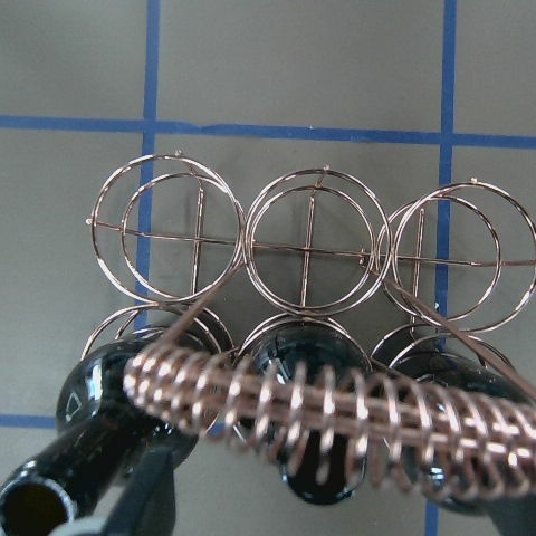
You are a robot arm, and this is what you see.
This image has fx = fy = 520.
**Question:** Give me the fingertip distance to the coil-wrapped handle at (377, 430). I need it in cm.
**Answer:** It measures 7.2cm.

